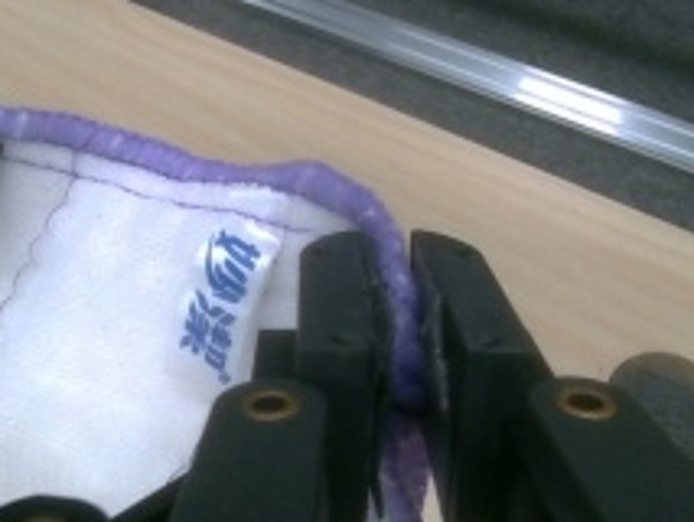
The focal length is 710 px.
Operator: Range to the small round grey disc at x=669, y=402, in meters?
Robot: 0.295 metres, roughly.
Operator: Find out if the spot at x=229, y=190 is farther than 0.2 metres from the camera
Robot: no
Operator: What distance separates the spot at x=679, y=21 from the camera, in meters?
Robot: Approximately 1.214 metres.
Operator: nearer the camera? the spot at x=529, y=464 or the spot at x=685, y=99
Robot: The spot at x=529, y=464 is nearer the lens.
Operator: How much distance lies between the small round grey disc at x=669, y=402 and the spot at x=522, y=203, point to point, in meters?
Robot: Best guess: 0.106 metres.
